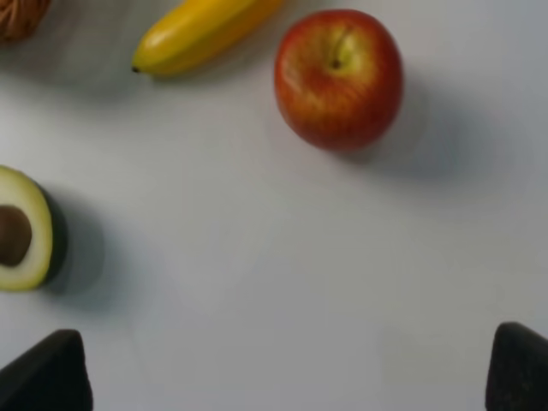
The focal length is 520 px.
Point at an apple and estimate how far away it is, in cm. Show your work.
Position in the image: (339, 70)
Edge pixels: (275, 80), (402, 80)
Span in the image = 402 - 275 = 127 px
Actual span ≈ 7.4 cm
Distance = focal length · actual span / span in the image = 520 · 7.4 / 127 = 30.3 cm
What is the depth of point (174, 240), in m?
0.372
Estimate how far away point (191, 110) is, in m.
0.379
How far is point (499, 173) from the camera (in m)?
0.359
